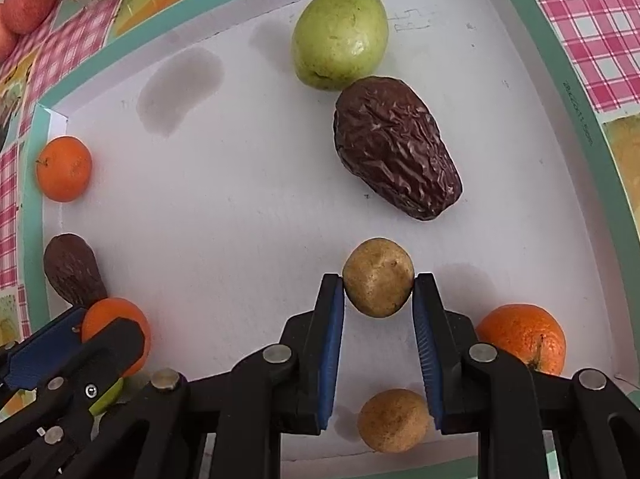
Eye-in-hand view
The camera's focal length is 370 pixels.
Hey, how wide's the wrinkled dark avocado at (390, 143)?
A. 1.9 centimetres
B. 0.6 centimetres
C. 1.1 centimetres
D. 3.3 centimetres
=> D.
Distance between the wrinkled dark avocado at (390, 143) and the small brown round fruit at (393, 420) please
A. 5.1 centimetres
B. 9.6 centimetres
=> B.
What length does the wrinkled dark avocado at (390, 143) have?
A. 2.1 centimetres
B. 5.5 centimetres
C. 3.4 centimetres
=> B.
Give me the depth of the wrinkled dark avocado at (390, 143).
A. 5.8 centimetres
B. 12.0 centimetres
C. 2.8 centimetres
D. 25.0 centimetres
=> B.
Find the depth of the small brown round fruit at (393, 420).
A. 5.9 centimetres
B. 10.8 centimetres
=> B.
